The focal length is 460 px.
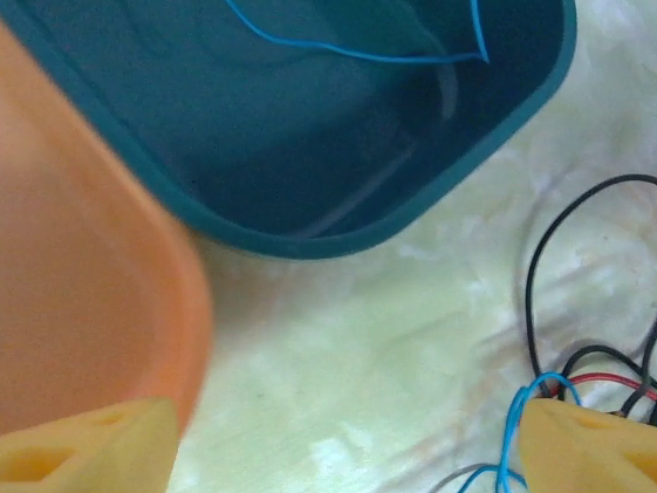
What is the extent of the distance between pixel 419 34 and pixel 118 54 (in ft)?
0.422

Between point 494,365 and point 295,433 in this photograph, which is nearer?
point 295,433

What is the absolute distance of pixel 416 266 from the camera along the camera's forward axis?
0.197 m

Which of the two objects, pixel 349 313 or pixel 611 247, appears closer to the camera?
pixel 349 313

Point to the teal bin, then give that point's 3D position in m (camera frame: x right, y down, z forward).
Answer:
(317, 121), at (-0.004, -0.053, 0.194)

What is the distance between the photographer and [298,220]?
0.184 meters

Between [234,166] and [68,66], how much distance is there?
77 mm

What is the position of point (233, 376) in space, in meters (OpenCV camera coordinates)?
(-0.035, 0.048, 0.172)

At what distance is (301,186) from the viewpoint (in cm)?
18.7

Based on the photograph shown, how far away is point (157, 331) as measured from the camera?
0.161 meters

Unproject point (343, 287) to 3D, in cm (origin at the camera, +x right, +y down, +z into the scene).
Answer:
(0.6, 1.7, 18.8)

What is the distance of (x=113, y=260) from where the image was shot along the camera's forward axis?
0.536 feet

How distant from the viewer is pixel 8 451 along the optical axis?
0.228 feet

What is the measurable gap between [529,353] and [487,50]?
132 mm

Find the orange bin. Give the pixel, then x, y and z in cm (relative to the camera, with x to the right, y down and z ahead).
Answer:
(61, 262), at (-9.2, 0.6, 16.0)

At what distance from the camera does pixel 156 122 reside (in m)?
0.176

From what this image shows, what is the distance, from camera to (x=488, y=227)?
8.25 inches

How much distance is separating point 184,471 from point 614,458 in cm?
14.2

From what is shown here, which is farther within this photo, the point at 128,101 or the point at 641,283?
the point at 641,283
